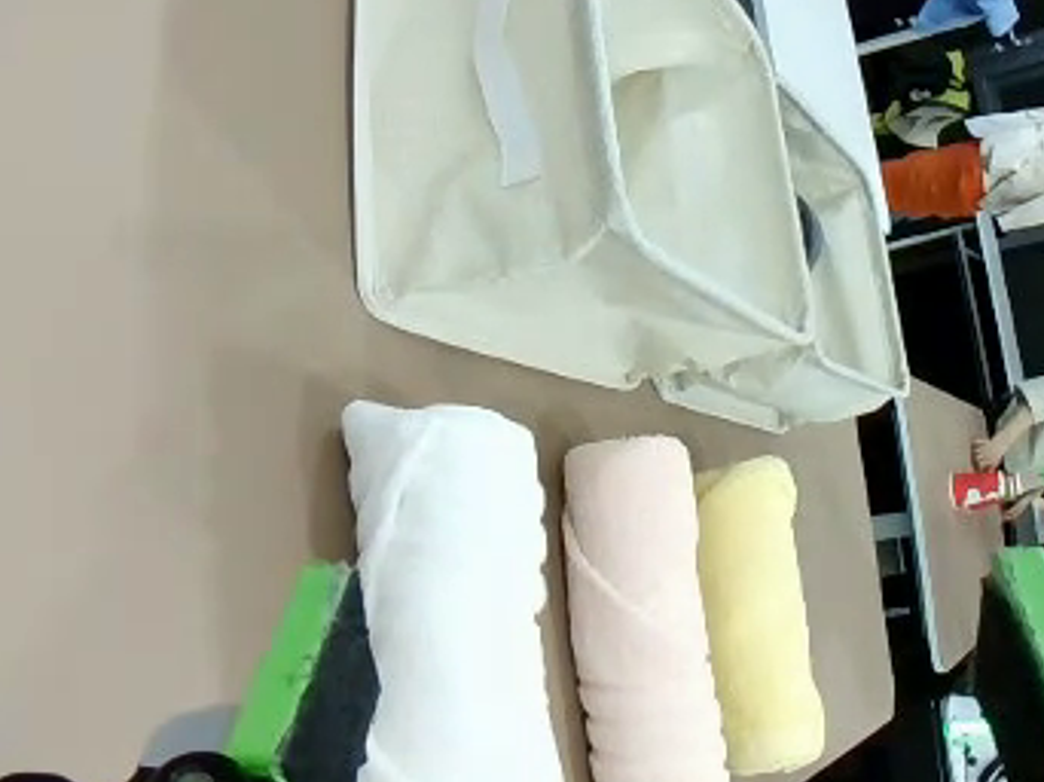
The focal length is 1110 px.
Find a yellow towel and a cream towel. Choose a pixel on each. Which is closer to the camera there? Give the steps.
Yellow towel: pixel (746, 551), depth ≈ 70.7 cm
Cream towel: pixel (633, 490), depth ≈ 57.9 cm
Comparison: 57.9 < 70.7
Closer to the camera: cream towel
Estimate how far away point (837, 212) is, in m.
1.005
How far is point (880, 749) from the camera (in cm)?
188.8
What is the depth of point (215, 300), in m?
0.400
